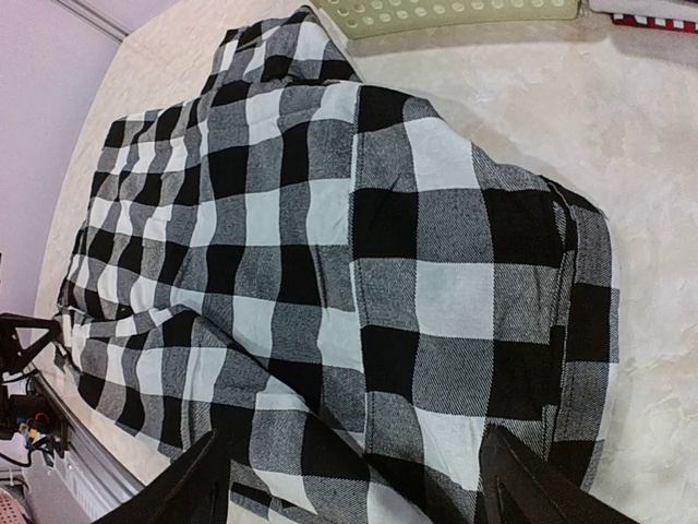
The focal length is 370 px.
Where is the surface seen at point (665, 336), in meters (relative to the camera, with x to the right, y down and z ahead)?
(0.167, 0.040, 0.145)

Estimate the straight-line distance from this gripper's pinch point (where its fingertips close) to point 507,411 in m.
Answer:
0.104

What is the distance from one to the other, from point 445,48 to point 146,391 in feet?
1.232

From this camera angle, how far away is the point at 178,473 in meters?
0.068

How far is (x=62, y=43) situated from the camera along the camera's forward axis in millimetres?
534

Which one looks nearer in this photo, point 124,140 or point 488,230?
point 488,230

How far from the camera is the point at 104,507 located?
0.323 m

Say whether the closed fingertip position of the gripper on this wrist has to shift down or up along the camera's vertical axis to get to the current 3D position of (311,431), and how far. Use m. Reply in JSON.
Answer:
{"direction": "down", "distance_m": 0.042}

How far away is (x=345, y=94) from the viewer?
223mm

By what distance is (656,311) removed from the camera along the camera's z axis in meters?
0.151

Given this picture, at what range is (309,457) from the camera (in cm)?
18.4

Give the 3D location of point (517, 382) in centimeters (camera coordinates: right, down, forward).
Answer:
(8.2, 6.0, 16.4)

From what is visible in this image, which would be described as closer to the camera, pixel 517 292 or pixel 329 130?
pixel 517 292

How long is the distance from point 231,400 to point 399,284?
0.133m

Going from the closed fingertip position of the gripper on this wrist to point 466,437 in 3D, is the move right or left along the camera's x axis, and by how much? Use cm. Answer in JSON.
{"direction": "right", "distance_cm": 5.5}

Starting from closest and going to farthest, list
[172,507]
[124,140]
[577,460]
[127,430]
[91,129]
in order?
[172,507] < [577,460] < [127,430] < [124,140] < [91,129]

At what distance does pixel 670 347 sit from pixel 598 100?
6.04 inches

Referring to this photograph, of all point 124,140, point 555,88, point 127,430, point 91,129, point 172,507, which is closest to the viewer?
point 172,507

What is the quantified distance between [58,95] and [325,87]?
0.710 m

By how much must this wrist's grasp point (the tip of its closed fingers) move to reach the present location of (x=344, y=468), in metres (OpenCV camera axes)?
(-0.005, 0.057, 0.083)

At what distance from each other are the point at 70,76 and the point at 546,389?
0.927 m

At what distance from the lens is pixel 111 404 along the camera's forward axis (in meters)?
0.306

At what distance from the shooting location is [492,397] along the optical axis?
0.164 metres

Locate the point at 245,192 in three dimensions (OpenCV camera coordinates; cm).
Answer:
(-8.1, -5.2, 27.6)

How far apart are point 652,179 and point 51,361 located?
749 mm

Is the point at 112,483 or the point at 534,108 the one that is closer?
the point at 534,108

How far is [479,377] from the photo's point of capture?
6.60 inches
